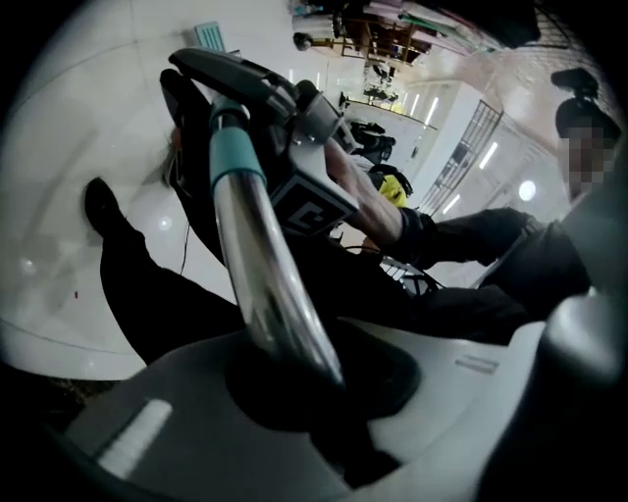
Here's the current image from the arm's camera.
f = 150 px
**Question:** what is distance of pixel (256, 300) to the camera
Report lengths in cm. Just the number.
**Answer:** 6.4

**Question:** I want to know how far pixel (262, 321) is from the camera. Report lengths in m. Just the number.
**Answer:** 0.063

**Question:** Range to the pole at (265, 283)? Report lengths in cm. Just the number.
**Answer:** 6.5

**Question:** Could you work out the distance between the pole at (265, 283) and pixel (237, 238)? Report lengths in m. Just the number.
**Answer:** 0.028

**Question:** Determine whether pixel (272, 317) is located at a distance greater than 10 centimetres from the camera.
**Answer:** Nope

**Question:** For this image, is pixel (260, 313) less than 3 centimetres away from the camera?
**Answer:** Nope

